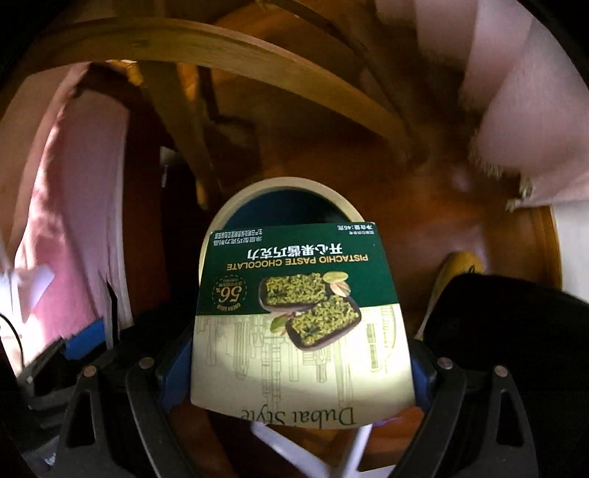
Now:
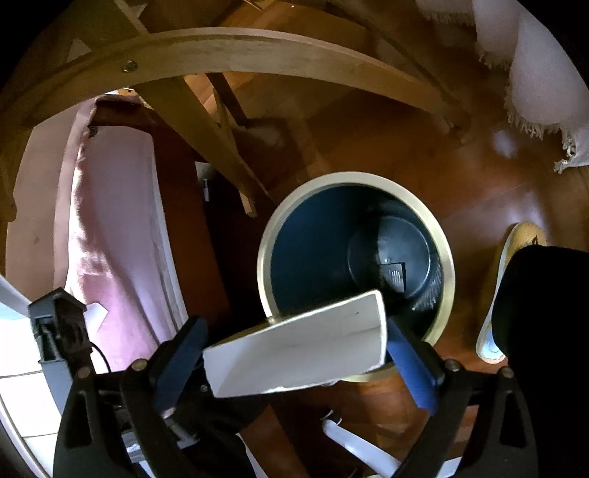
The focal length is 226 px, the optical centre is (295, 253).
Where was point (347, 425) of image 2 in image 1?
[274, 427]
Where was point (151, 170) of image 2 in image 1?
[120, 145]
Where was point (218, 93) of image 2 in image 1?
[200, 85]
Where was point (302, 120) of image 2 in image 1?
[270, 126]
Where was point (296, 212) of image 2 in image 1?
[246, 208]
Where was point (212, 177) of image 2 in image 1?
[172, 164]
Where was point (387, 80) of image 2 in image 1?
[355, 104]
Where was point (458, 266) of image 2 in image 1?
[395, 282]
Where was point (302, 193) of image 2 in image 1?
[254, 190]
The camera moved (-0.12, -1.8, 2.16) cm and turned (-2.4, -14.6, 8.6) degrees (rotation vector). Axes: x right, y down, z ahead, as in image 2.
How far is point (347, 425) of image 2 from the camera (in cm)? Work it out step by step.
Same point in image 1: (274, 427)
Lens distortion: too large to triangulate
Estimated depth ≈ 51.9 cm
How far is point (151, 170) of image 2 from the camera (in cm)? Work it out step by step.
Same point in image 1: (120, 145)
Lens distortion: too large to triangulate
Estimated depth ≈ 42.8 cm
